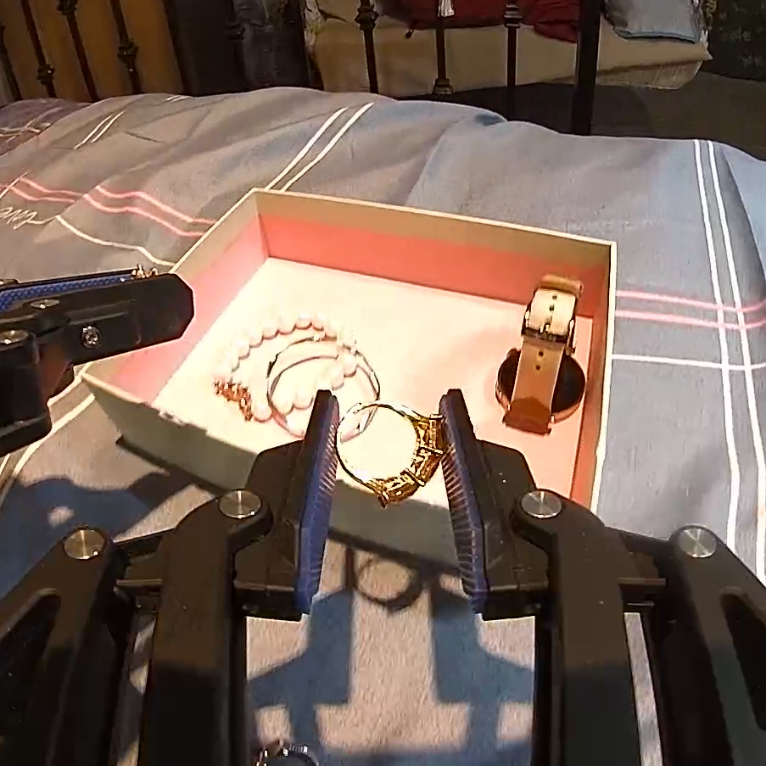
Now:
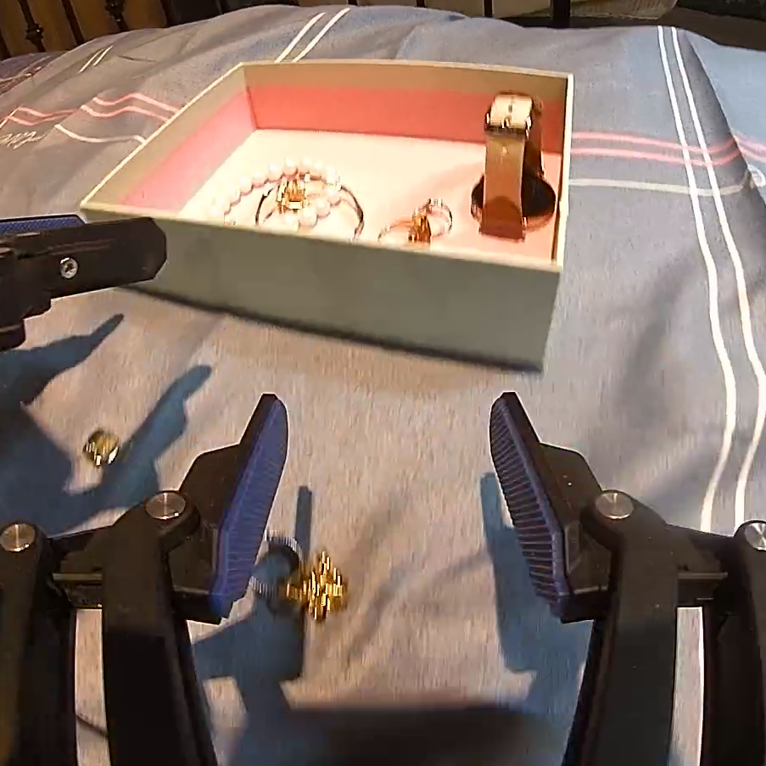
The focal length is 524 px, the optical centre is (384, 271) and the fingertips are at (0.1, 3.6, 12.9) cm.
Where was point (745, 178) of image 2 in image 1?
out of view
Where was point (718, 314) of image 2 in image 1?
[735, 527]
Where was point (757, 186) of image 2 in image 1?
out of view
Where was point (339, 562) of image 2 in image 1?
out of view
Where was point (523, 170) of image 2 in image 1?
[559, 371]
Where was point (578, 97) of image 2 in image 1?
[618, 263]
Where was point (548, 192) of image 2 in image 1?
[578, 376]
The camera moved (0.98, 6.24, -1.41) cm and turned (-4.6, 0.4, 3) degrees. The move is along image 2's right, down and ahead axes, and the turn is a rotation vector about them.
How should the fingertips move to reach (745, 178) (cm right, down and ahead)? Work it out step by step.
Same point in image 1: out of view, so can't triangulate
Depth: about 22.4 cm
Right of the camera: about 18.9 cm
Down from the camera: about -4.9 cm
From the fingertips = (right, down, depth) - fingertips = (18.9, -4.9, 22.4) - (0.1, 3.6, 12.9) = (18.8, -8.5, 9.5) cm
Is that point where the fingertips would close? no
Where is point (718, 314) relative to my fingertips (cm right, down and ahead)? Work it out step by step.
Same point in image 1: (735, 527)
Lens distortion: too large to triangulate
Depth: about 16.8 cm
Right of the camera: about 12.6 cm
Down from the camera: about 1.6 cm
From the fingertips = (right, down, depth) - fingertips = (12.6, 1.6, 16.8) - (0.1, 3.6, 12.9) = (12.5, -2.0, 3.9) cm
Is that point where the fingertips would close? no
